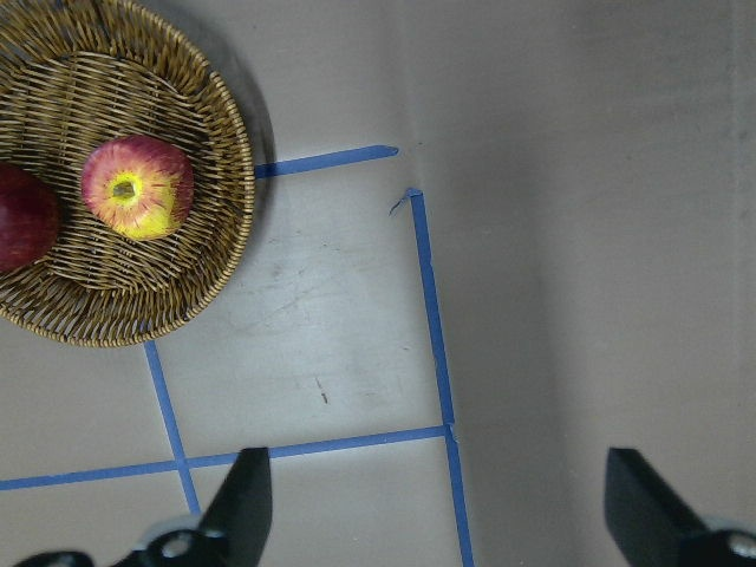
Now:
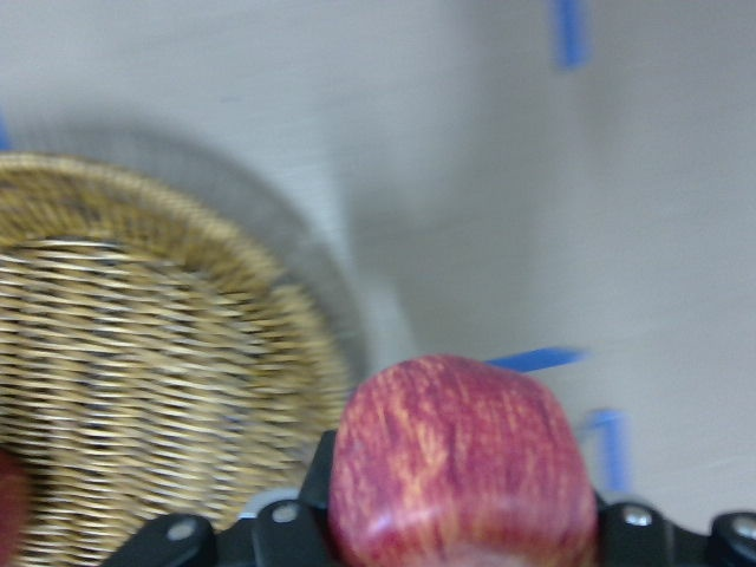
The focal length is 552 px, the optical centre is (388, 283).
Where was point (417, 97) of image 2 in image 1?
out of view
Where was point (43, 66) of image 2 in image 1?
out of view
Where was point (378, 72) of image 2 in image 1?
out of view
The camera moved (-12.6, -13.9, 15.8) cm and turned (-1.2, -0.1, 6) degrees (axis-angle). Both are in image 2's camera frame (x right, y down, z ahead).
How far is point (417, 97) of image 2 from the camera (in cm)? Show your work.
In image 1: out of view, so can't triangulate
Estimated depth ≈ 21.6 cm
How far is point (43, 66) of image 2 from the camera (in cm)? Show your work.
In image 1: out of view, so can't triangulate
Estimated depth ≈ 21.5 cm
